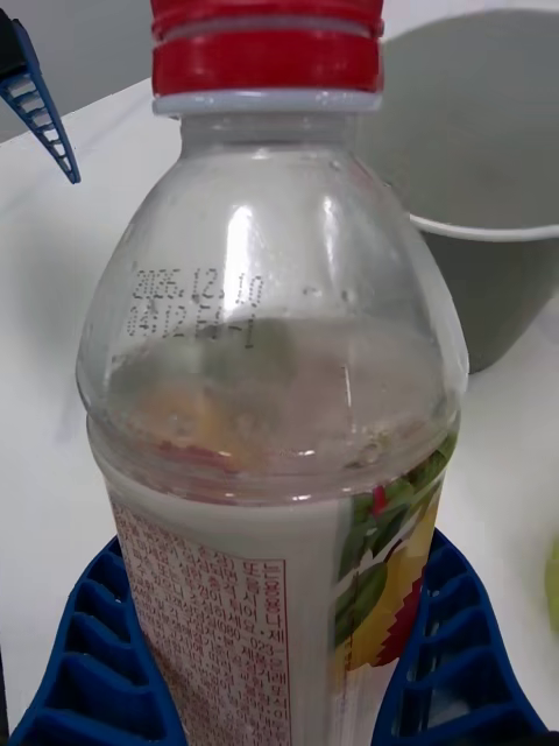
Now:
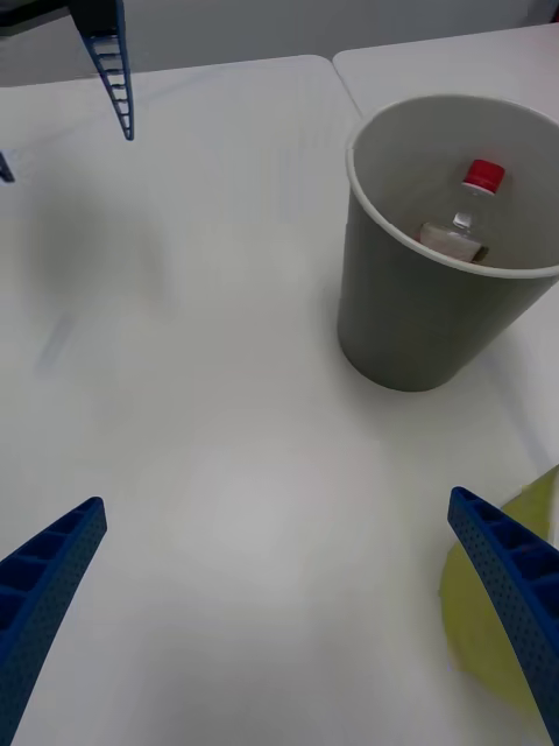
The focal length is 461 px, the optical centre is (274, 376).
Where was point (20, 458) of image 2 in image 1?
[58, 541]
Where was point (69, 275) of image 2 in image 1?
[70, 333]
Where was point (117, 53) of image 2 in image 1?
[33, 90]
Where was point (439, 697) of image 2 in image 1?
out of view
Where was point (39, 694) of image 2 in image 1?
out of view
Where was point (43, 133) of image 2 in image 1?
[18, 190]
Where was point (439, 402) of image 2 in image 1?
[498, 382]
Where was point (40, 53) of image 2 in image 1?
out of view
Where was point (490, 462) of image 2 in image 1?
out of view
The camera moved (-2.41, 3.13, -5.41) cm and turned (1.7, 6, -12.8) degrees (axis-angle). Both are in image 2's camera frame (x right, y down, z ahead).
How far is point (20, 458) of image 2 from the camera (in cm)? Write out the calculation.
Same point in image 1: (58, 541)
Lens distortion: small
With the camera's turn undone = (58, 541) rotated by (-1.7, -6, 12.8) degrees = (-42, 506)
Disparity in x = -42 - 20 = -62 px
Pixels from centre = -42 - 274 = -316 px
Depth = (focal length * move right - pixels from centre * move ahead) / disparity = (461 * (-2.41) - (-316) * (-5.41)) / (-62) = (-1111.01 - 1709.56) / (-62) = -2820.57 / (-62) = 45.5 cm
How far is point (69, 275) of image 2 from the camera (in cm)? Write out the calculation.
Same point in image 1: (70, 333)
Lens distortion: small
With the camera's turn undone = (70, 333) rotated by (-1.7, -6, 12.8) degrees = (25, 293)
Disparity in x = 25 - 69 = -44 px
Pixels from centre = 25 - 274 = -249 px
Depth = (focal length * move right - pixels from centre * move ahead) / disparity = (461 * (-2.41) - (-249) * (-5.41)) / (-44) = (-1111.01 - 1347.09) / (-44) = -2458.1 / (-44) = 55.9 cm
